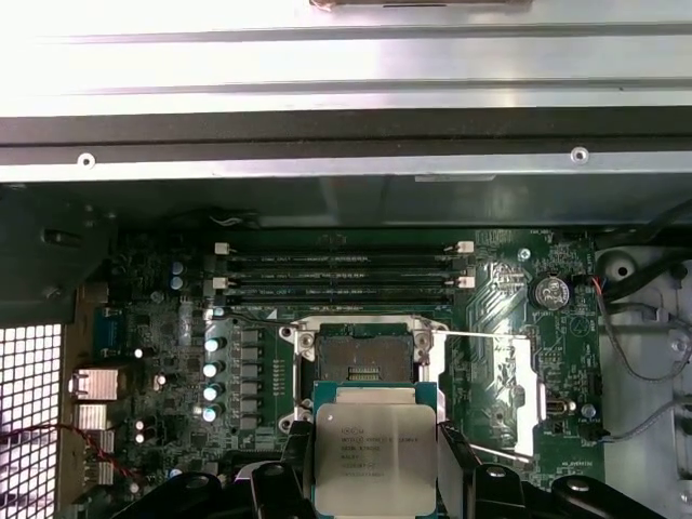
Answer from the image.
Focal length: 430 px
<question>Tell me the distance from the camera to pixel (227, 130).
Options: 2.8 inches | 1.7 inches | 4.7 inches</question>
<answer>4.7 inches</answer>
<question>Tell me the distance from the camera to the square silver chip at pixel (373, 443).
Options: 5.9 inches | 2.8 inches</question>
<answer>5.9 inches</answer>
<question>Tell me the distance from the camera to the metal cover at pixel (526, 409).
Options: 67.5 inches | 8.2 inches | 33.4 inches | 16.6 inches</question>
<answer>8.2 inches</answer>
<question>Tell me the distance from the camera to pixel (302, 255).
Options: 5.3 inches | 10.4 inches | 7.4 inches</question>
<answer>10.4 inches</answer>
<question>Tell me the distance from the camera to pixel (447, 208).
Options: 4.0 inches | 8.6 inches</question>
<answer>8.6 inches</answer>
